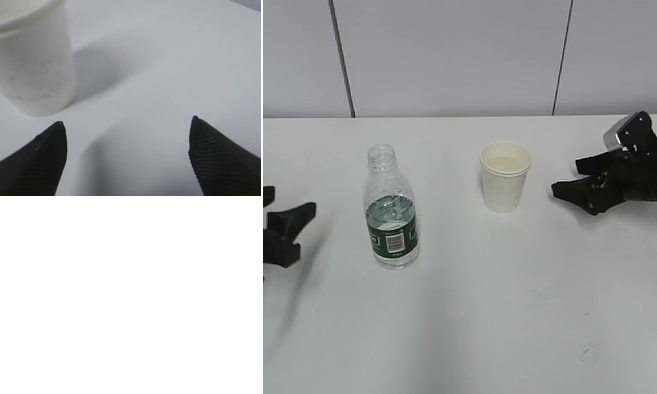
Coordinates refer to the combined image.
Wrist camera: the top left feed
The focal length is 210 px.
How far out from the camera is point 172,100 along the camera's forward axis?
0.588 ft

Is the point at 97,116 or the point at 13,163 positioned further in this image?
the point at 97,116

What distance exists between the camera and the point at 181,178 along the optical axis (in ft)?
0.453

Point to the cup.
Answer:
(32, 58)

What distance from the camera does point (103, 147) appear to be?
156 millimetres

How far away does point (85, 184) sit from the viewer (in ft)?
0.459

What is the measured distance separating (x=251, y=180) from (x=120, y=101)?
127 millimetres

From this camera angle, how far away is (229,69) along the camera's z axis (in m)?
0.200

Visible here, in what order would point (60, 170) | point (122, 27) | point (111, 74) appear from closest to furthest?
point (60, 170) < point (111, 74) < point (122, 27)

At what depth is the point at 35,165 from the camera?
8.5 centimetres

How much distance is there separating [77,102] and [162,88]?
0.076m

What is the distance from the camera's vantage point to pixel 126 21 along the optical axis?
269 millimetres

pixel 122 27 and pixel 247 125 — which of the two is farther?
pixel 122 27

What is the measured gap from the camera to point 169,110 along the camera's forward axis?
173 mm

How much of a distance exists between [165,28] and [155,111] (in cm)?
12.6

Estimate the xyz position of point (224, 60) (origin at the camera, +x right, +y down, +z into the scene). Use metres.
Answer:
(0.093, -0.037, 0.208)

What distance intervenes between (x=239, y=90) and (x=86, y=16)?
8.34 inches

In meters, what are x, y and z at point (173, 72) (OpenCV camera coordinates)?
(0.041, -0.025, 0.202)
